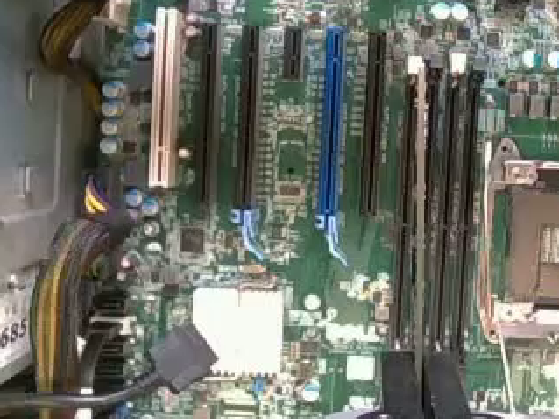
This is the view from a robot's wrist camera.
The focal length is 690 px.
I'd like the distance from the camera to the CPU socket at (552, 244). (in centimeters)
33.3 cm.

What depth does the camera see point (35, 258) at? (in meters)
Around 0.313 m.

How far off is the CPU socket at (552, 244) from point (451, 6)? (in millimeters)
129 mm or so.

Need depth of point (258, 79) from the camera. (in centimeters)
It's roughly 33.6 cm from the lens.

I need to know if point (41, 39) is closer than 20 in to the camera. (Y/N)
Y

